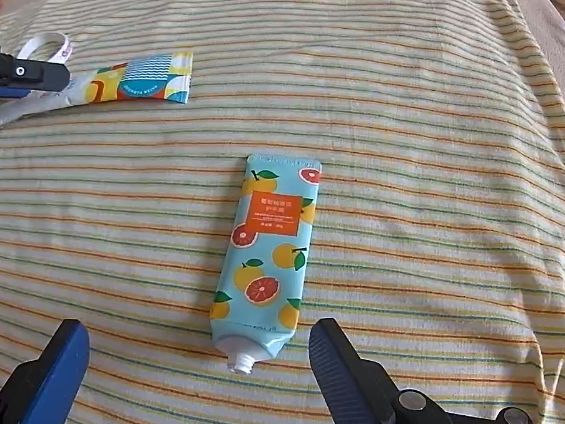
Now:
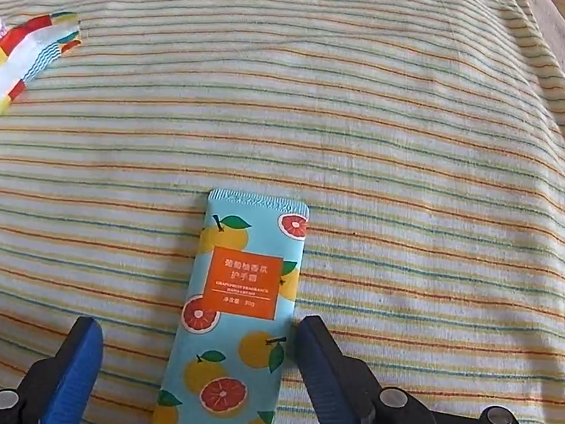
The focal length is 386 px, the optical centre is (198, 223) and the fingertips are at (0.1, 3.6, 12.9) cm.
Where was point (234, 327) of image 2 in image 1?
[268, 242]
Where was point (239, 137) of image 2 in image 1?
[269, 118]
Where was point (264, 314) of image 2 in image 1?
[290, 232]
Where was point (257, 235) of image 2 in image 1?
[283, 182]
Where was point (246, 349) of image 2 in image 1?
[277, 256]
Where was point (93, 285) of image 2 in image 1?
[164, 226]
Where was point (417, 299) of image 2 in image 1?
[407, 225]
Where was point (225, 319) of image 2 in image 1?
[261, 237]
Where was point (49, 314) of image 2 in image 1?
[129, 249]
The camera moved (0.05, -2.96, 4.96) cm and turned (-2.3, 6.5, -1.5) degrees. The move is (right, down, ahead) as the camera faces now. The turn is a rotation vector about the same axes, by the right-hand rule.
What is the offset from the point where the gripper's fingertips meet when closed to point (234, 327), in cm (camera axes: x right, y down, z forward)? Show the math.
In image 1: (268, 242)
Lens distortion: small
With the camera's turn undone = (268, 242) rotated by (2.3, -6.5, 1.5) degrees = (223, 228)
Parallax in y = 228 - 327 = -99 px
Pixels from centre = 228 - 223 = 5 px
Depth = (focal length * move down - pixels from centre * move ahead) / parallax = (386 * (-2.96) - 5 * 4.96) / (-99) = (-1142.56 - 24.8) / (-99) = -1167.36 / (-99) = 11.8 cm
Right of the camera = (x - centre x) * depth / focal length = (234 - 198) * 11.8 / 386 = 1.1 cm
Down from the camera = (y - centre y) * depth / focal length = (327 - 223) * 11.8 / 386 = 3.2 cm
From the fingertips = (right, down, depth) - fingertips = (1.1, 3.2, 11.8) - (0.1, 3.6, 12.9) = (1.0, -0.4, -1.1) cm
Between the fingers? yes
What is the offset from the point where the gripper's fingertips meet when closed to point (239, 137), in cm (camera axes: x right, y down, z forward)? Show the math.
In image 1: (269, 118)
Lens distortion: too large to triangulate
Depth ≈ 15.4 cm
Right of the camera = (x - centre x) * depth / focal length = (239 - 198) * 15.4 / 386 = 1.6 cm
Down from the camera = (y - centre y) * depth / focal length = (137 - 223) * 15.4 / 386 = -3.4 cm
From the fingertips = (right, down, depth) - fingertips = (1.6, -3.4, 15.4) - (0.1, 3.6, 12.9) = (1.5, -7.0, 2.5) cm
Between the fingers? no
